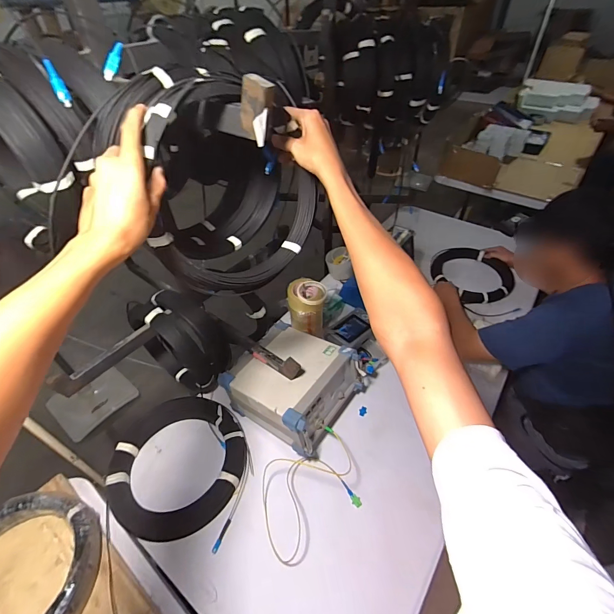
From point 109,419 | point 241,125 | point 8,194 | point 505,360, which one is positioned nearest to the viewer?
point 241,125

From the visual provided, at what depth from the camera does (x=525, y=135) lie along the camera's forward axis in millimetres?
2188

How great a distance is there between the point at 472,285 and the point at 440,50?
0.807 meters

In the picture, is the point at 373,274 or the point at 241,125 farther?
the point at 241,125

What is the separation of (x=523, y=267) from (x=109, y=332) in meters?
2.652

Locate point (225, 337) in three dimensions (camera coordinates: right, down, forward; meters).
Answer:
(-0.228, 0.085, 0.935)

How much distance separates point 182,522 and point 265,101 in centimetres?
86.4

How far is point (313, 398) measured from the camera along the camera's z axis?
82.0 cm

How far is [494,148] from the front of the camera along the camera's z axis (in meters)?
2.148

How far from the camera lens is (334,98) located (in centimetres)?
126.0

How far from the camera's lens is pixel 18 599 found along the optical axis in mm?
678

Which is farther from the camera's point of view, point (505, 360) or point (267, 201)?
point (505, 360)

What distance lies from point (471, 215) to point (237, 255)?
2.106 meters

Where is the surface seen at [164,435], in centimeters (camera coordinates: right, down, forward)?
(-41.4, 37.1, 96.6)

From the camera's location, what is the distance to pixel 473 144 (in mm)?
2220

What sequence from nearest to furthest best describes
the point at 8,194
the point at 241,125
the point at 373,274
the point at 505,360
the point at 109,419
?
the point at 373,274
the point at 241,125
the point at 8,194
the point at 505,360
the point at 109,419

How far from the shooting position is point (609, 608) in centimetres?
18.0

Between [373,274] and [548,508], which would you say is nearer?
[548,508]

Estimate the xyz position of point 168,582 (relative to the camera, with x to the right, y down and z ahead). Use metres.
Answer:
(-0.294, 0.585, 0.708)

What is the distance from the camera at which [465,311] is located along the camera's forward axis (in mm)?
1194

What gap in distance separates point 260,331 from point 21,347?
0.855 metres

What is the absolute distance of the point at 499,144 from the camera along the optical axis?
2.146 m

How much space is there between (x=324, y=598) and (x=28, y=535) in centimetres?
67.3
